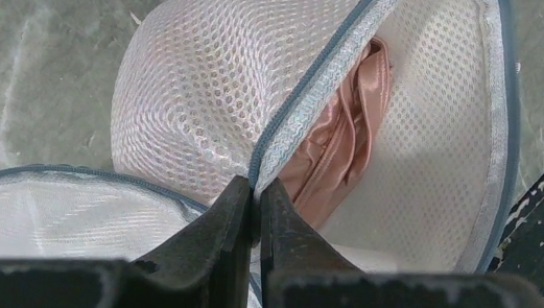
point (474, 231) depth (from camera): 21.3 centimeters
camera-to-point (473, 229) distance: 21.4 centimeters
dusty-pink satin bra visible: True
